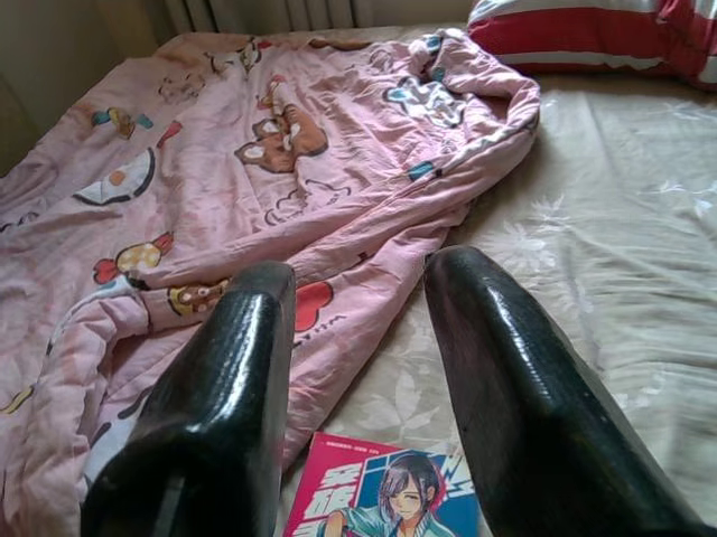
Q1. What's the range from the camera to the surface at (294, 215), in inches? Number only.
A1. 22.6

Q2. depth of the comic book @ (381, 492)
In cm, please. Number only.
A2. 31.9

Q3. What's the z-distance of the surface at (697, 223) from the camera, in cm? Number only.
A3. 49.1

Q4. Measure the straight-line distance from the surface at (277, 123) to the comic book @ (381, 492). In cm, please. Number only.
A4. 62.1

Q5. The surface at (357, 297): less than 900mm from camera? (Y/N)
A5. Y

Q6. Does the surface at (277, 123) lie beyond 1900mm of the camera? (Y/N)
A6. N

